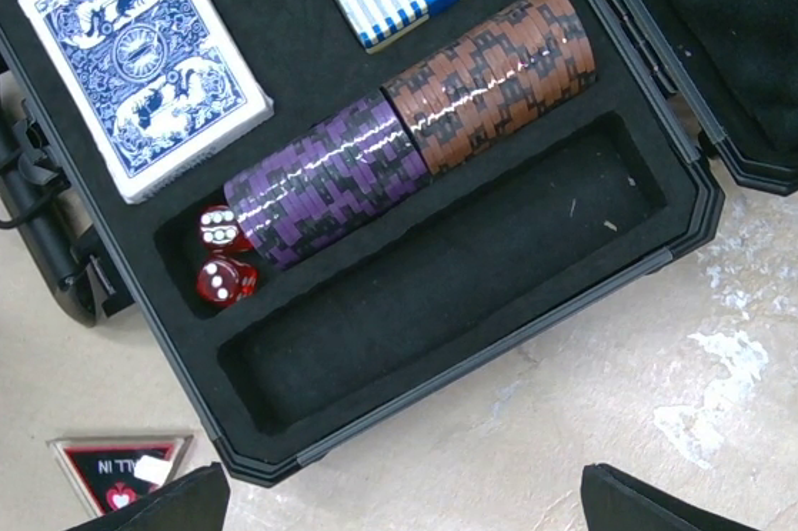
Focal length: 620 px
The side offset from the fingertips to the red die seen at [227, 277] works out to 0.07 m left.
The distance separating the blue card deck seen at [169, 97] from the fingertips is 0.17 m.
The separation between the fingertips and the triangular button seen at [114, 466] measures 0.21 m.
Along the tool axis, the red die seen at [227, 277] sits beyond the tool tip by 0.11 m.
